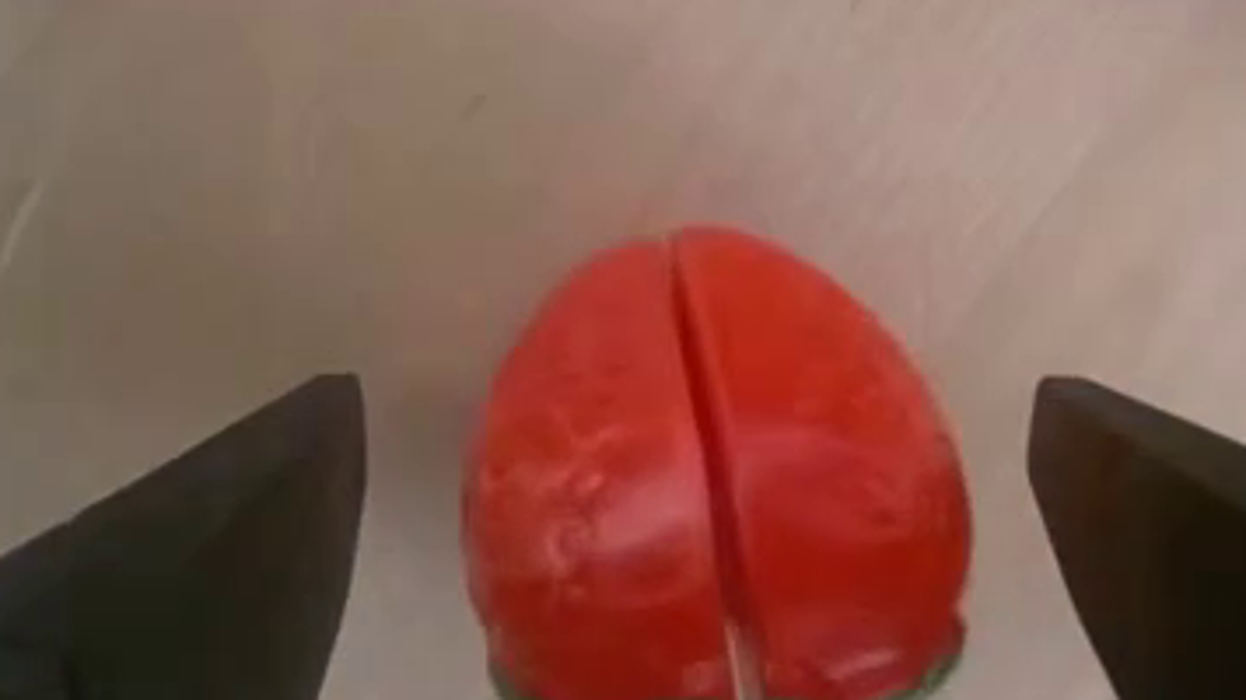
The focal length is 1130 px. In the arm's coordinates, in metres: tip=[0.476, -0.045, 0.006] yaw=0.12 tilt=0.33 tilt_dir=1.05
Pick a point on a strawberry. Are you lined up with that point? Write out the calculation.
Strawberry: at (715, 516)
Where the gripper would land: (675, 429)
Error right in the picture ~ -0.004 m
Error up in the picture ~ 0.000 m
Picture right, in the arm's axes = (cos(yaw), sin(yaw)) = (cos(0.12), sin(0.12)) = (0.993, 0.120)
Picture up, in the arm's axes = (-sin(yaw), cos(yaw)) = (-0.120, 0.993)
Move = error right * picture right + error up * picture up = -0.004 * (0.993, 0.120) + 0.000 * (-0.120, 0.993) = (-0.004, 0.000) m
New position = tip + move = (0.476, -0.045) + (-0.004, 0.000) = (0.472, -0.045) m
Distance to move = sqrt((-0.004)**2 + 0.000**2) = 0.004 m
Lined up (within 0.02 m)? 0.004 < 0.02, so yes
